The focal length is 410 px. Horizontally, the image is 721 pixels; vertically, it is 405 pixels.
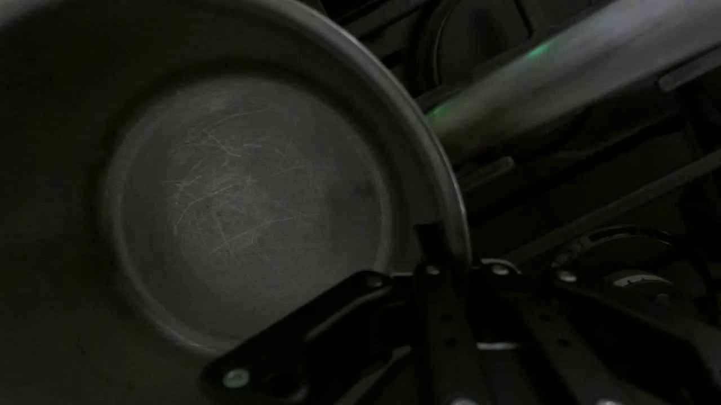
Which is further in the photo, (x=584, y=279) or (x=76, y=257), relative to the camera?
(x=76, y=257)

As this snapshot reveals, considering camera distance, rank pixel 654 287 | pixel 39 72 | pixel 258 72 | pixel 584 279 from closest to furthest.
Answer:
1. pixel 584 279
2. pixel 39 72
3. pixel 258 72
4. pixel 654 287

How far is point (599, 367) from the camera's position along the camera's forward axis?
3.04 inches

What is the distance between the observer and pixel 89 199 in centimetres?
21.1

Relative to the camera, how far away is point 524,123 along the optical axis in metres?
0.140

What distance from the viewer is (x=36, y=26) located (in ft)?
0.449

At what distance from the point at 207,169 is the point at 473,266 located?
0.492 ft

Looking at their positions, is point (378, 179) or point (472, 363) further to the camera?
point (378, 179)

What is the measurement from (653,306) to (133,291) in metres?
0.232

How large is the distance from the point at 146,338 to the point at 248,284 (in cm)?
5.8

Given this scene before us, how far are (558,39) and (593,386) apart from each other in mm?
105

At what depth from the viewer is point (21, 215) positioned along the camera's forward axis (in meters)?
0.186

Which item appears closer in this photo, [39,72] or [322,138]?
[39,72]

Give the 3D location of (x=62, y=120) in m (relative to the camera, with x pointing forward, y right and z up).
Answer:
(0.183, -0.132, 0.037)

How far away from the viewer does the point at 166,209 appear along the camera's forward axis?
220 millimetres

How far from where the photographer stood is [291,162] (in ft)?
0.711

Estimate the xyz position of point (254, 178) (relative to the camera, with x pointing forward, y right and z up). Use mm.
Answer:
(218, -57, 14)

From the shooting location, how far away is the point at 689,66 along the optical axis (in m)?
0.218

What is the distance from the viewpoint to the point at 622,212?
0.230 m

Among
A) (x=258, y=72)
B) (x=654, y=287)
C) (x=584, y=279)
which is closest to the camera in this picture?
(x=584, y=279)

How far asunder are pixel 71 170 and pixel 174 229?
0.178ft

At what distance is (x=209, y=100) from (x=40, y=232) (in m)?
0.100

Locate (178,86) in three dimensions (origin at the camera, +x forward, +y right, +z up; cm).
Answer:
(20.3, -9.0, 5.8)
